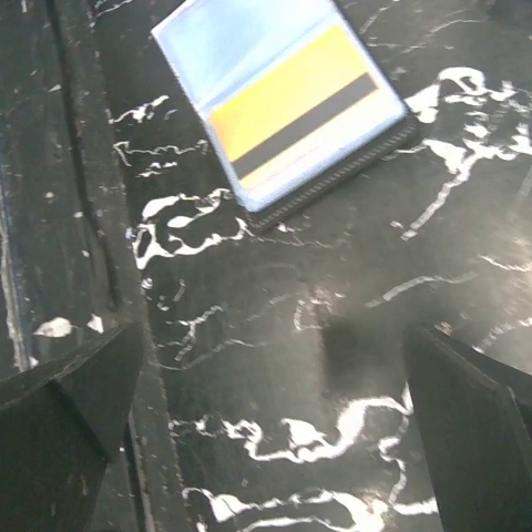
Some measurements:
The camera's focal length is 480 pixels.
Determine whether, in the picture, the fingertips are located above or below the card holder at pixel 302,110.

In the picture, the fingertips are below the card holder at pixel 302,110.

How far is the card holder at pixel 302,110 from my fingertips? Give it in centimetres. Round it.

About 15 centimetres straight-line.

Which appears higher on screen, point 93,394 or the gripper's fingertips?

In the image, the gripper's fingertips appear higher than point 93,394.

